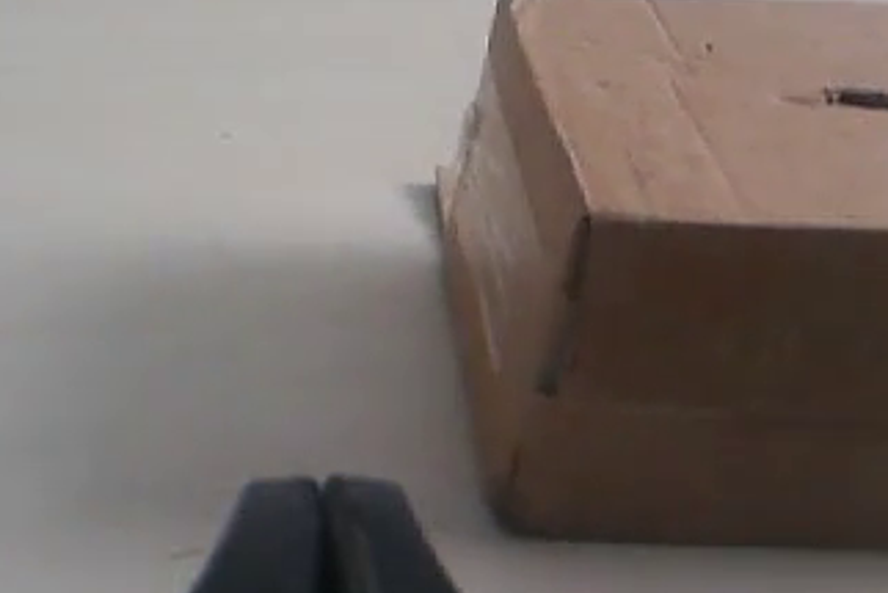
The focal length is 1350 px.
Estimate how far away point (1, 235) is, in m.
0.48
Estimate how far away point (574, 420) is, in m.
0.35
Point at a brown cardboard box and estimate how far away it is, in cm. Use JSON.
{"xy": [812, 271], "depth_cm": 32.4}
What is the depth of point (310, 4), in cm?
67.2
